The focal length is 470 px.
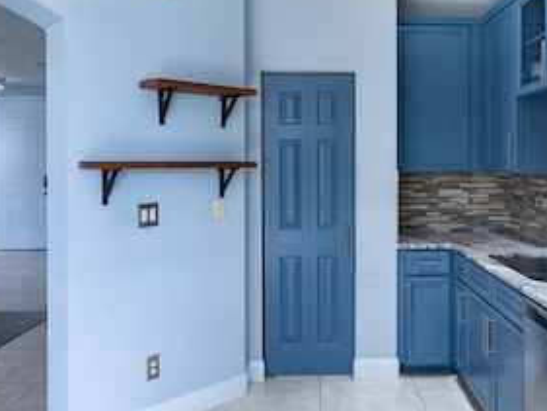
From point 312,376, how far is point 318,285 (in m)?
0.61

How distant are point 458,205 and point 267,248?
5.13ft

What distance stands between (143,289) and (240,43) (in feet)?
4.90

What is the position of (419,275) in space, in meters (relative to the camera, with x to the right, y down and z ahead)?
(0.99, 0.46, 3.06)

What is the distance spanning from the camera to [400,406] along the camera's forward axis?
279 centimetres

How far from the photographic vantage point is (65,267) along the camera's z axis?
250cm

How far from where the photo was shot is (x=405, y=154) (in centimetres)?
334

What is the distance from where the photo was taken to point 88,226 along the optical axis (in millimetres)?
2503

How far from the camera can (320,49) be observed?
118 inches

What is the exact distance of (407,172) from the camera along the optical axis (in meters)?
3.47

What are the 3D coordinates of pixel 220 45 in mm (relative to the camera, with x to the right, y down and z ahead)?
(-277, -942, 2802)

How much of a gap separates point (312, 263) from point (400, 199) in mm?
981

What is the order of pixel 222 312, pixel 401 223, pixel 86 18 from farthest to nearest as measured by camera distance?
pixel 401 223 > pixel 222 312 > pixel 86 18

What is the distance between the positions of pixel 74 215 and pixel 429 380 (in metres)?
2.34

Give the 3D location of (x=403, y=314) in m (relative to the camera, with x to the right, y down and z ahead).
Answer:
(0.90, 0.72, 3.11)

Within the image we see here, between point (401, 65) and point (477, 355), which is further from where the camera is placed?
point (401, 65)

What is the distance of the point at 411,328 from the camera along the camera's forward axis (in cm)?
311

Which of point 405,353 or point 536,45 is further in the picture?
point 405,353

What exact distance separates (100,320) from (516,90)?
271 centimetres

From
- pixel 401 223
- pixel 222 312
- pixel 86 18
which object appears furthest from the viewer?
pixel 401 223

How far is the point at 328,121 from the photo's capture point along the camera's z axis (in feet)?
10.0

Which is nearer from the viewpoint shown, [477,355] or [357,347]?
[477,355]

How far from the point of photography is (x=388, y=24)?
9.62 ft
